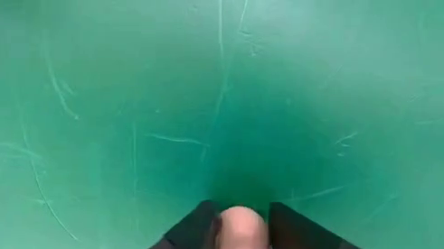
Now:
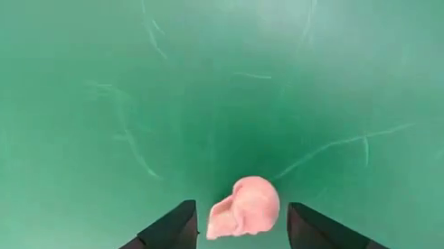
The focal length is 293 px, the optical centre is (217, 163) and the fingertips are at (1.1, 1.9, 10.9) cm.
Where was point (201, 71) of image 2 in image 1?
[117, 133]
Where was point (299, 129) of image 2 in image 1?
[225, 192]
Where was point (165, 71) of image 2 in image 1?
[80, 133]
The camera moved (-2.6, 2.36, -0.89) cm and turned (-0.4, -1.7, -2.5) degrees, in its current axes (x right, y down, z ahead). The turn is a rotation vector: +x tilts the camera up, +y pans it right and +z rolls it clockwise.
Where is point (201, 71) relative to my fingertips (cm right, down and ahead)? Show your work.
In image 1: (117, 133)
Lens distortion: small
Corrected for the turn = (117, 133) rotated by (0.4, 1.7, 2.5) degrees = (128, 127)
Disparity in x = 128 − 201 = -73 px
Pixels from centre = 128 − 217 = -89 px
Depth = (focal length × move right − pixels from centre × move ahead) / disparity = (293 × (-2.6) − (-89) × (-0.89)) / (-73) = (-761.8 − 79.21) / (-73) = -841.01 / (-73) = 11.5 cm
Right of the camera = (x − centre x) × depth / focal length = (201 − 217) × 11.5 / 293 = -0.6 cm
Down from the camera = (y − centre y) × depth / focal length = (71 − 163) × 11.5 / 293 = -3.6 cm
Offset = (right, down, depth) − fingertips = (-0.6, -3.6, 11.5) − (1.1, 1.9, 10.9) = (-1.7, -5.5, 0.6) cm
Is that point where the fingertips would close? no
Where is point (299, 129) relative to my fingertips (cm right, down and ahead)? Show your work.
In image 1: (225, 192)
Lens distortion: small
Corrected for the turn = (225, 192) rotated by (0.4, 1.7, 2.5) degrees = (232, 190)
Disparity in x = 232 − 299 = -67 px
Pixels from centre = 232 − 217 = 15 px
Depth = (focal length × move right − pixels from centre × move ahead) / disparity = (293 × (-2.6) − 15 × (-0.89)) / (-67) = (-761.8 − (-13.35)) / (-67) = -748.45 / (-67) = 11.2 cm
Right of the camera = (x − centre x) × depth / focal length = (299 − 217) × 11.2 / 293 = 3.1 cm
Down from the camera = (y − centre y) × depth / focal length = (129 − 163) × 11.2 / 293 = -1.3 cm
Offset = (right, down, depth) − fingertips = (3.1, -1.3, 11.2) − (1.1, 1.9, 10.9) = (2.0, -3.2, 0.3) cm
Is that point where the fingertips would close? no
